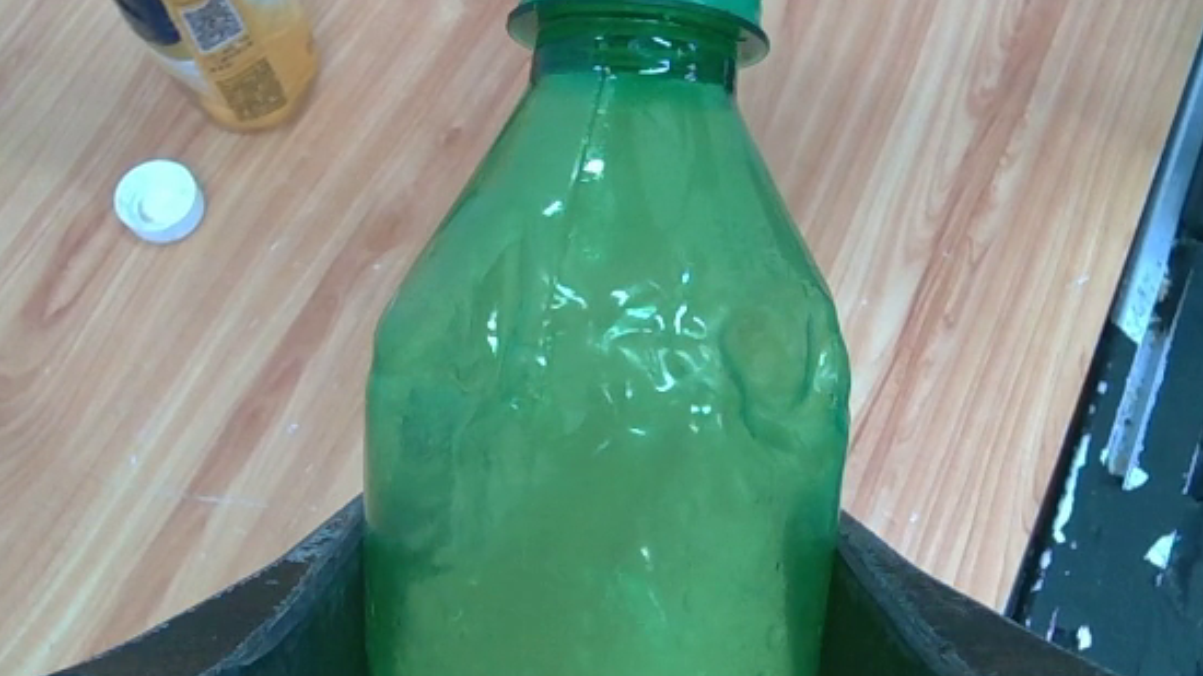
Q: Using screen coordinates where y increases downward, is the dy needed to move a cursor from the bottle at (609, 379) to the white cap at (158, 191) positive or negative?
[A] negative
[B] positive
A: A
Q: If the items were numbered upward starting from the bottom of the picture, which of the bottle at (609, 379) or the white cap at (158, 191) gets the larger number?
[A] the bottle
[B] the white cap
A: B
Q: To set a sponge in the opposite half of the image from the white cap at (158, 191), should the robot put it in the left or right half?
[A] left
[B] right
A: B
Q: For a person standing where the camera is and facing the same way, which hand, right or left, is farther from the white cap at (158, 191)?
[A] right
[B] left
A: A
